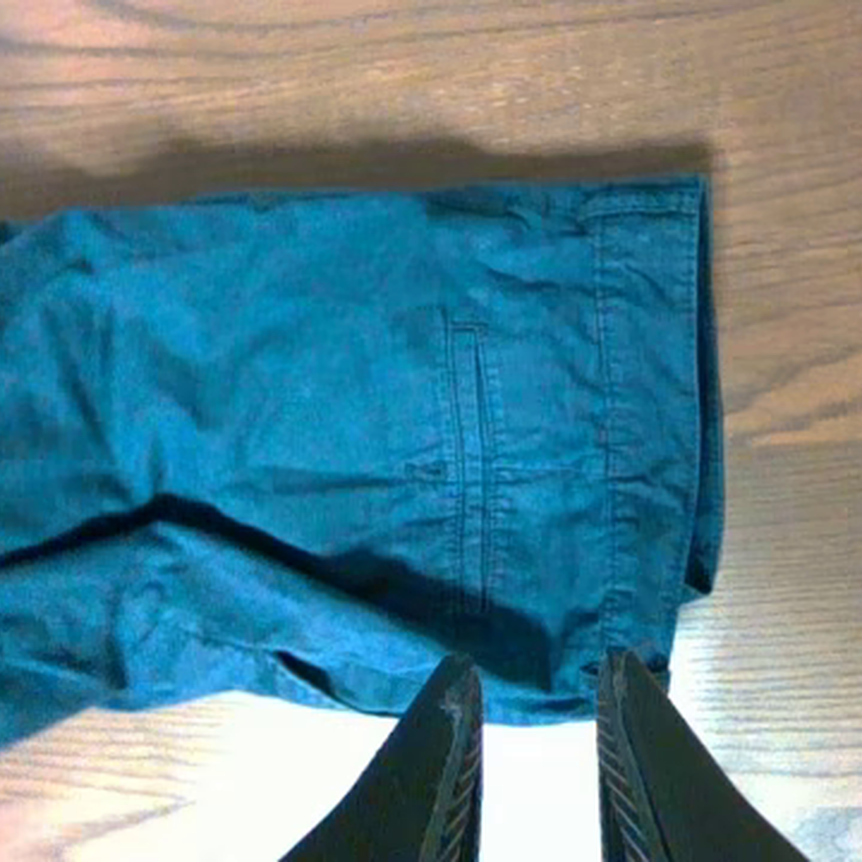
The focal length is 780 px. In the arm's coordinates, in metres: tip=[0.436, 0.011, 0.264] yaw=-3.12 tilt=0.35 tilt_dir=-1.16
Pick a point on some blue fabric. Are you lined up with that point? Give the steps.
Blue fabric: pixel (271, 441)
Spot straight below the gripper: (615, 443)
Error right in the picture ≈ -0.159 m
Error up in the picture ≈ -0.002 m
Picture right, in the arm's axes = (cos(yaw), sin(yaw)) = (cos(-3.12), sin(-3.12)) = (-1.000, -0.022)
Picture up, in the arm's axes = (-sin(yaw), cos(yaw)) = (0.022, -1.000)
Move = error right × picture right + error up × picture up = -0.159 × (-1.000, -0.022) + (-0.002) × (0.022, -1.000) = (0.159, 0.005) m
Goal = tip + move = (0.436, 0.011) + (0.159, 0.005) = (0.595, 0.016) m
Distance to move = √(0.159² + 0.005²) = 0.159 m
Lined up (within 0.02 m)? 0.159 ≥ 0.02, so no
